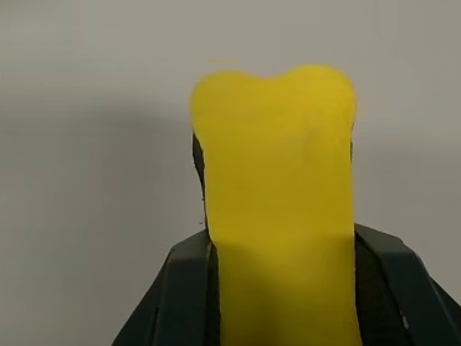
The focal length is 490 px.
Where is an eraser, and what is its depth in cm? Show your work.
Pixel: (280, 239)
Endpoints: (217, 248), (353, 244)
Apparent span = sqrt((353 - 217)^2 + (248 - 244)^2) = 136 px
Actual span: about 2.4 cm
Distance from the camera = focal length * actual span / apparent span = 490 * 2.4 / 136 = 8.6 cm
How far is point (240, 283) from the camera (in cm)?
8.5
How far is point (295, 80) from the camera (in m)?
0.097
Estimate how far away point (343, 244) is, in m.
0.087
